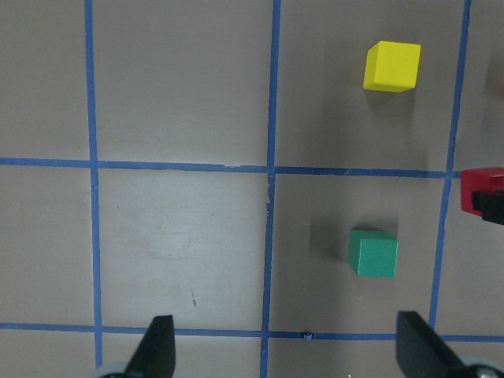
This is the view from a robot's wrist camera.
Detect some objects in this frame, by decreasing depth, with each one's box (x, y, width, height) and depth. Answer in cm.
green cube: [348, 230, 50, 47], 45.9 cm
yellow cube: [363, 41, 58, 51], 42.7 cm

